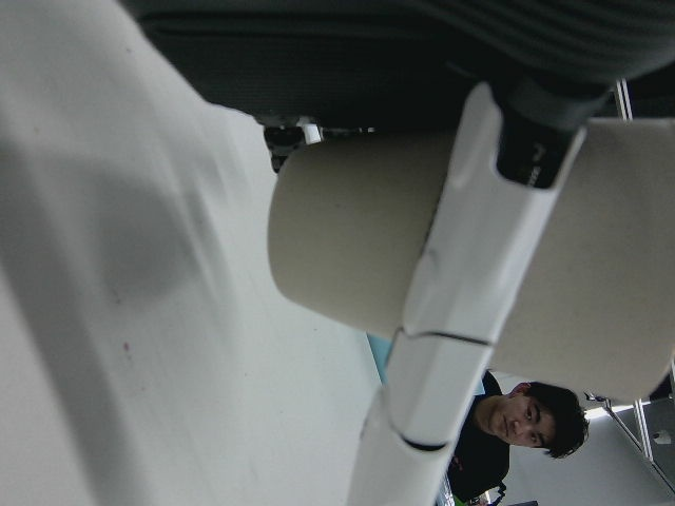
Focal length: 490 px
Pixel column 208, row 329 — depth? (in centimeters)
21.1cm from the camera.

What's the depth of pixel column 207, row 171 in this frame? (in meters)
Maybe 0.256m.

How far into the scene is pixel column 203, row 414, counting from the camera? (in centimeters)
18.8cm, roughly.

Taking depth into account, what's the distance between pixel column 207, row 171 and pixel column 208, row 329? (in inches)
roughly 3.5in

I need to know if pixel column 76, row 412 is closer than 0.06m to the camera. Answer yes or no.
No.

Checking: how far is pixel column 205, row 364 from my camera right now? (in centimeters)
Roughly 20.0cm.

